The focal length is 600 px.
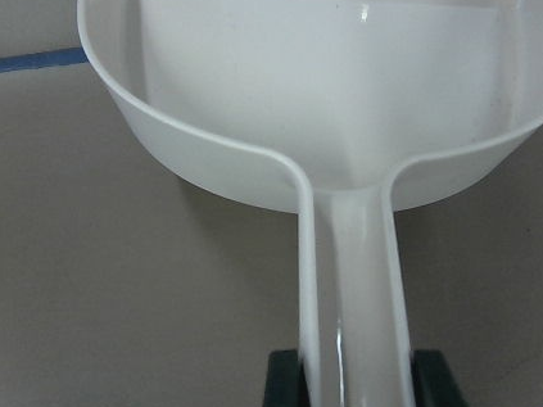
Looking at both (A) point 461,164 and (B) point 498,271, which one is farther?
(B) point 498,271

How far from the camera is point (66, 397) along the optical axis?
0.943 feet

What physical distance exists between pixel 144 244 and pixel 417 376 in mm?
188

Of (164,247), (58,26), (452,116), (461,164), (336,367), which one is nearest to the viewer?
(336,367)

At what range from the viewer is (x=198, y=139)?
0.20m

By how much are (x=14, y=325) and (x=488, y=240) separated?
23.9cm

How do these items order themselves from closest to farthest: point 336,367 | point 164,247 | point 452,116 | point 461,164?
point 336,367 < point 461,164 < point 452,116 < point 164,247

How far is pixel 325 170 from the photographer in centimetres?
28.4

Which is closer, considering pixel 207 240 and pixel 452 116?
pixel 452 116

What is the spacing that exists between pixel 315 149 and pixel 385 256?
0.12 meters

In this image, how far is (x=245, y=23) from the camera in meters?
0.30

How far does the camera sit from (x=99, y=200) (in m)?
0.31

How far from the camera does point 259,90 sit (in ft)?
0.97

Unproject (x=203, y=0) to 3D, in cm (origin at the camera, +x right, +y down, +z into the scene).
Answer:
(-3.5, -10.4, 30.3)

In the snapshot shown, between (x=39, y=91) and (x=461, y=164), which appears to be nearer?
(x=461, y=164)

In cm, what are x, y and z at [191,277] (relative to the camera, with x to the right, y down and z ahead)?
(-3.9, 3.7, 30.1)

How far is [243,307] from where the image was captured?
0.30m

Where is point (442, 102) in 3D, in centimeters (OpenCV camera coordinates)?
(8.4, -5.0, 28.7)

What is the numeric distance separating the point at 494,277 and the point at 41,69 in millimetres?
264

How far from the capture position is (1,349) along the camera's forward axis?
11.50 inches

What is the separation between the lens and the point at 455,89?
11.34 inches

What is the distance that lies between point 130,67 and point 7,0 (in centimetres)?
10.9

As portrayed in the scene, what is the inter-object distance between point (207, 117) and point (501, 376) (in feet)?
0.63
